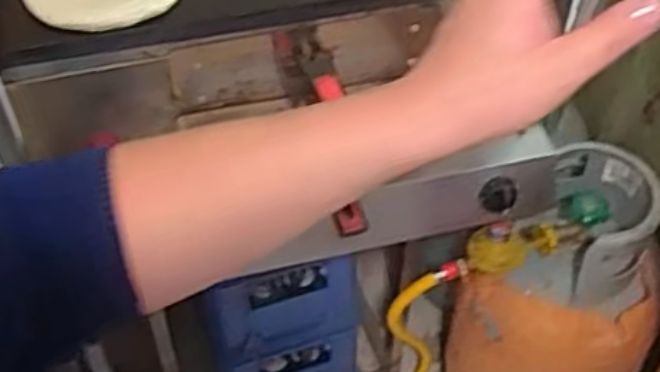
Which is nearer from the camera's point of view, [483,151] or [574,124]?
[483,151]

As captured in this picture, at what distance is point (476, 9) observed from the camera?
0.46m

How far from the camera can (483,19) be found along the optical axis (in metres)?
0.46

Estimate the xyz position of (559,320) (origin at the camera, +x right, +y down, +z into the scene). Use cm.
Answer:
(34.5, 20.1, 130.0)

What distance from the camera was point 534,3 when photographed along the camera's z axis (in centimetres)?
45.1

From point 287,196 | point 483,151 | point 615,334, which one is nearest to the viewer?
point 287,196

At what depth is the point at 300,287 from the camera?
4.904 feet

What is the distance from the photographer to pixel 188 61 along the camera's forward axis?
0.93 meters

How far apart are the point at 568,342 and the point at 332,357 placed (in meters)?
0.50

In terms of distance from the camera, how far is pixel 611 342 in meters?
1.29

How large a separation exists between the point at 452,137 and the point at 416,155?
0.072 feet

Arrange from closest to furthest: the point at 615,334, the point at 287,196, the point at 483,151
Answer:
1. the point at 287,196
2. the point at 483,151
3. the point at 615,334

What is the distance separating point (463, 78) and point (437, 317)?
1506 mm

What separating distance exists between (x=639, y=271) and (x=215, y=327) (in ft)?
2.26

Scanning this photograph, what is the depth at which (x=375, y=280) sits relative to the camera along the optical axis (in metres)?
1.94

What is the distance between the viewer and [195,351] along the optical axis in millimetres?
1533

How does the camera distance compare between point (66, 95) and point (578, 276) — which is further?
point (578, 276)

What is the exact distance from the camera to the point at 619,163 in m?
1.34

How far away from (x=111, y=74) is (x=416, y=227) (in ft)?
1.47

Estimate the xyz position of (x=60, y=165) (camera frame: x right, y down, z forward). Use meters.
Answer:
(-0.150, -0.012, 0.476)

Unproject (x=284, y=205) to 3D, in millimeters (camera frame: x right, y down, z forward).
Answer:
(-25, 11, 478)

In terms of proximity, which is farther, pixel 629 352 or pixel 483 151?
pixel 629 352

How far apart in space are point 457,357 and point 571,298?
0.23m
